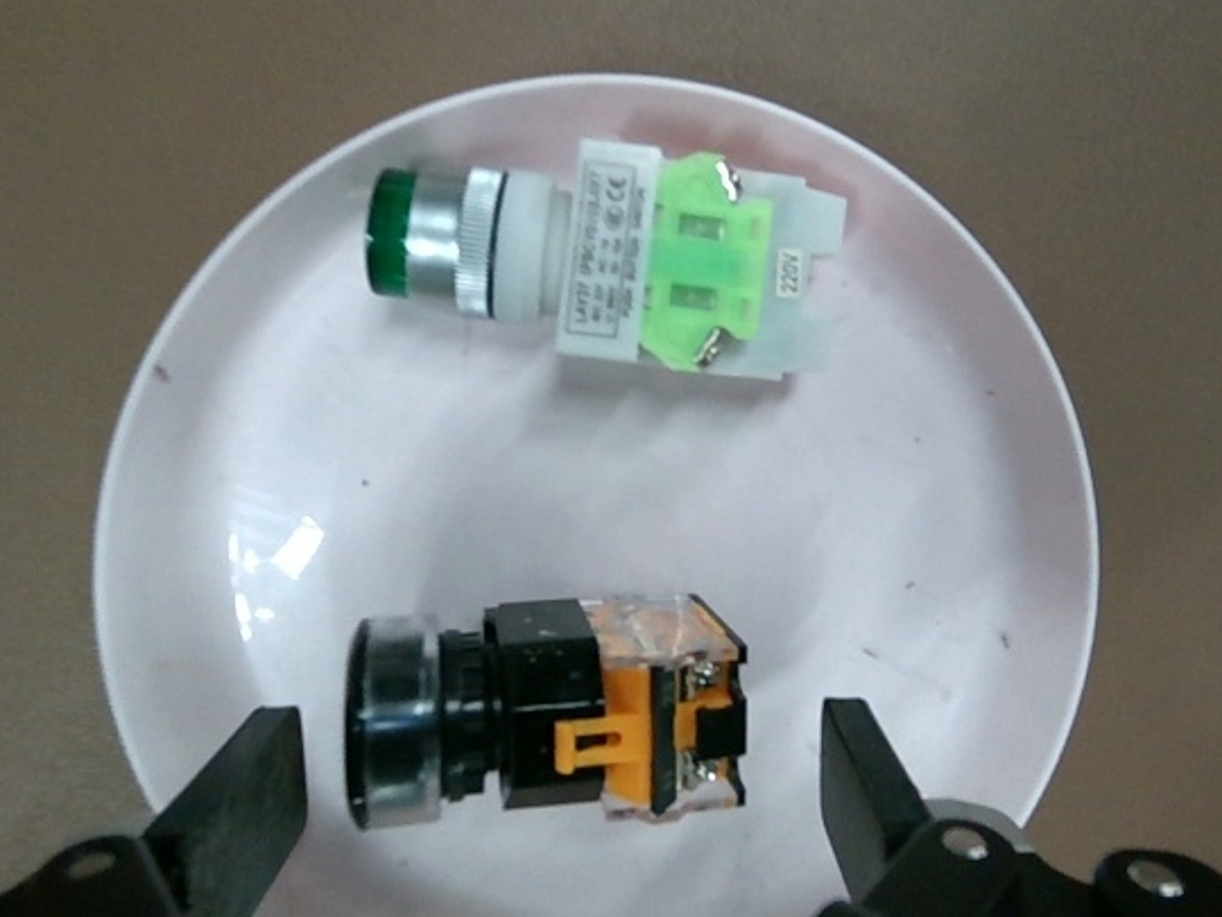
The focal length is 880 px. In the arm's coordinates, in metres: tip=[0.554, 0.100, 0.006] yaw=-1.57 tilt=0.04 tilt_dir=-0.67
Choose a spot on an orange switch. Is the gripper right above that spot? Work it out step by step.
Orange switch: at (548, 709)
Going straight down, the gripper lands at: (567, 724)
Gap right in the picture ≈ -0.002 m
Gap up in the picture ≈ 0.011 m
Picture right, in the arm's axes = (cos(yaw), sin(yaw)) = (cos(-1.57), sin(-1.57)) = (0.001, -1.000)
Picture up, in the arm's axes = (-sin(yaw), cos(yaw)) = (1.000, 0.001)
Move = gap right * picture right + gap up * picture up = -0.002 * (0.001, -1.000) + 0.011 * (1.000, 0.001) = (0.011, 0.002) m
New position = tip + move = (0.554, 0.100) + (0.011, 0.002) = (0.565, 0.102) m
Length of the move = sqrt(0.011^2 + 0.002^2) = 0.011 m
Lined up (within 0.02 m)? 0.011 < 0.02, so yes
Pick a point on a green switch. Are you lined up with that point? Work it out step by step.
Green switch: at (605, 263)
Going straight down, the gripper lands at: (567, 724)
Gap right in the picture ≈ 0.009 m
Gap up in the picture ≈ 0.084 m
Picture right, in the arm's axes = (cos(yaw), sin(yaw)) = (cos(-1.57), sin(-1.57)) = (0.001, -1.000)
Picture up, in the arm's axes = (-sin(yaw), cos(yaw)) = (1.000, 0.001)
Move = gap right * picture right + gap up * picture up = 0.009 * (0.001, -1.000) + 0.084 * (1.000, 0.001) = (0.084, -0.009) m
New position = tip + move = (0.554, 0.100) + (0.084, -0.009) = (0.638, 0.091) m
Length of the move = sqrt(0.084^2 + (-0.009)^2) = 0.084 m
Lined up (within 0.02 m)? 0.084 >= 0.02, so no
